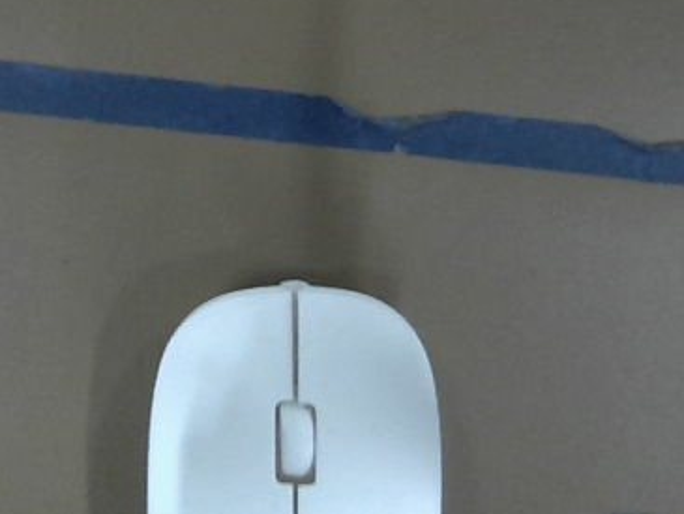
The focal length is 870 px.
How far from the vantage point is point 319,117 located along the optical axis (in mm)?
173

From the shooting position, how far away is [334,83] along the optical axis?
0.562 ft

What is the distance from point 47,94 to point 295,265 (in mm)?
60

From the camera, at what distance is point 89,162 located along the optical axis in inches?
6.74

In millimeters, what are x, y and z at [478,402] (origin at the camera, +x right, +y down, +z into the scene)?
(29, 31, 191)

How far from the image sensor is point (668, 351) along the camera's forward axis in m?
0.191

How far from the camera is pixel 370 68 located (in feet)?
0.561

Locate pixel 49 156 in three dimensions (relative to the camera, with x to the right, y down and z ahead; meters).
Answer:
(-0.059, -0.020, 0.170)

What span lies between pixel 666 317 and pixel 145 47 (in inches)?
4.76

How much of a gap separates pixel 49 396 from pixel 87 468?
0.018 meters

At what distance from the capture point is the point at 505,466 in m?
0.195

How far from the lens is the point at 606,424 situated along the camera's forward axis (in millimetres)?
195

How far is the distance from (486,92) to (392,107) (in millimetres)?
19

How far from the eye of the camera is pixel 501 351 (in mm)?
188

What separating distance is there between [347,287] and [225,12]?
2.40 inches

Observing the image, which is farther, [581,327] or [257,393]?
[581,327]

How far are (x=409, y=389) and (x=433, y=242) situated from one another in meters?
0.031

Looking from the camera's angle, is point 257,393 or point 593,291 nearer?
point 257,393

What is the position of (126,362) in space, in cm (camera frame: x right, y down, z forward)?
(-4.6, 2.2, 18.3)

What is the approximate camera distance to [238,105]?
171mm
